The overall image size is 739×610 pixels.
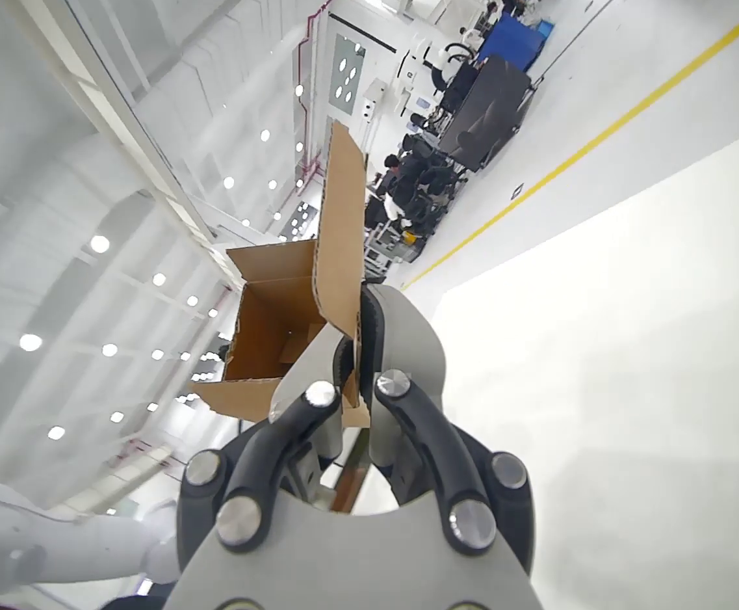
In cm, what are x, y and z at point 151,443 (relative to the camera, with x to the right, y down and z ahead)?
(-414.5, 261.9, 560.5)

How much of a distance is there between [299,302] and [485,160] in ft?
11.70

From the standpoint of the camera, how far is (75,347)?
12.388ft

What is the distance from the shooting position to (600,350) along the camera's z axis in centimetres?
28.3

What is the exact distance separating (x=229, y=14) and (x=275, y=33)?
2.875 ft

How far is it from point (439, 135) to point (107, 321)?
15.866 ft

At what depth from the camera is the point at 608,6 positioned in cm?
222.3

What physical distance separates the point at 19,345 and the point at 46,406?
3.609ft

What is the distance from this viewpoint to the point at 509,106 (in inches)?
106.48

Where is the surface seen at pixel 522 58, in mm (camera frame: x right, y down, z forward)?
(1658, -2676, 3235)

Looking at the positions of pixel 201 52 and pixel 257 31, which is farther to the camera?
pixel 257 31

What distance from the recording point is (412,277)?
3627 mm

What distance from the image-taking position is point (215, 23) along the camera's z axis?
3.42 metres

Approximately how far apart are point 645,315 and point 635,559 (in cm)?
18.5

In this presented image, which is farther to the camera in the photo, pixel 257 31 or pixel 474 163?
pixel 257 31

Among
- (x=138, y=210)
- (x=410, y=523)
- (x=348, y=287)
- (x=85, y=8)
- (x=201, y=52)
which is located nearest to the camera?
(x=410, y=523)

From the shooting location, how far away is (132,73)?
3.04m

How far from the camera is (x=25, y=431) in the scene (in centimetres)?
348.2

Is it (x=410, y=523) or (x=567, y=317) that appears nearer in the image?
(x=410, y=523)

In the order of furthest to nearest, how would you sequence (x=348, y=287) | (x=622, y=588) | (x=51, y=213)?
1. (x=51, y=213)
2. (x=622, y=588)
3. (x=348, y=287)

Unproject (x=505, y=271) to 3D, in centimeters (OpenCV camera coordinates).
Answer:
(22.9, -5.6, 52.7)

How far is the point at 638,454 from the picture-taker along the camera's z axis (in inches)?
8.20

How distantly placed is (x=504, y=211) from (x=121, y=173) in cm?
414.8
